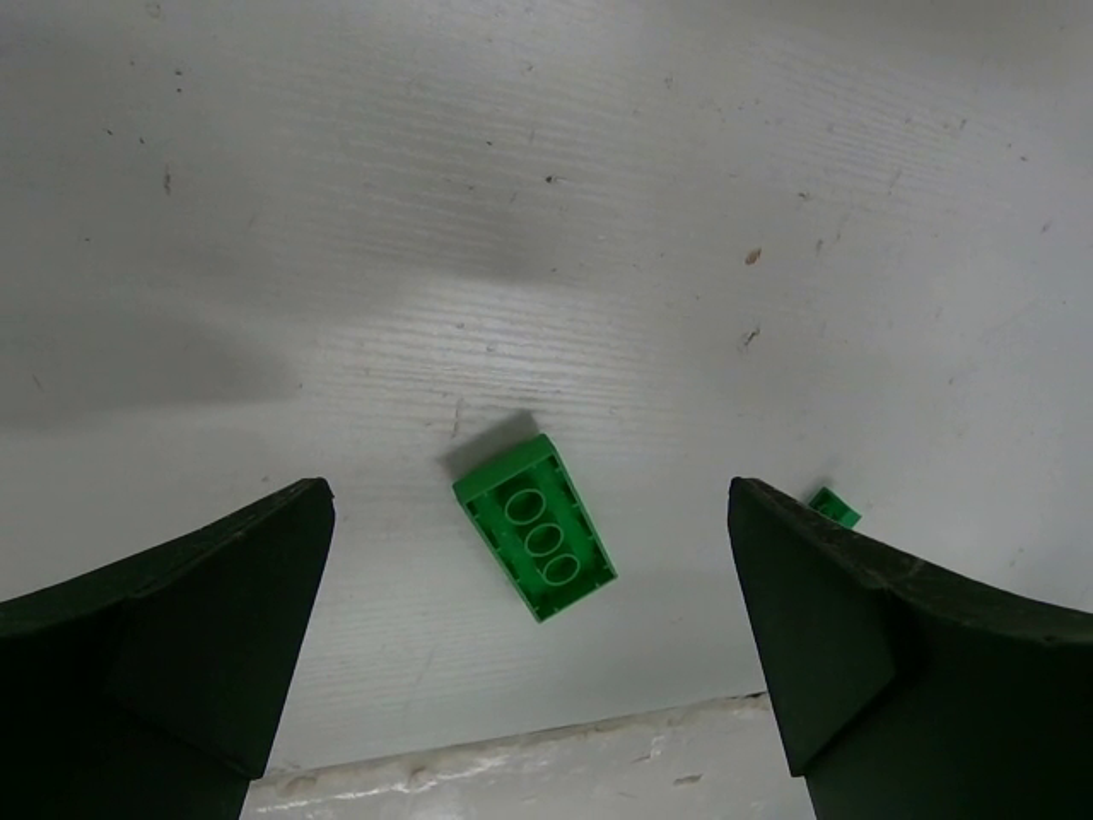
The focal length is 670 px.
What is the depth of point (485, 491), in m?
0.190
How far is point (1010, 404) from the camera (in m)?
0.290
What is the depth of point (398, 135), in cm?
14.8
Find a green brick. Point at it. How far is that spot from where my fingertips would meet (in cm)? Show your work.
Where the fingertips would meet: pixel (525, 492), depth ≈ 14.9 cm
Green brick: pixel (521, 503), depth ≈ 20.5 cm
Ahead = object depth − fingertip depth = 20.5 − 14.9 = 5.6 cm
Right of the fingertips ≈ -0.3 cm
Down from the fingertips ≈ 0.9 cm
Straight-line distance = √(ahead² + right² + down²) = √(5.6² + (-0.3)² + 0.9²) = 5.7 cm
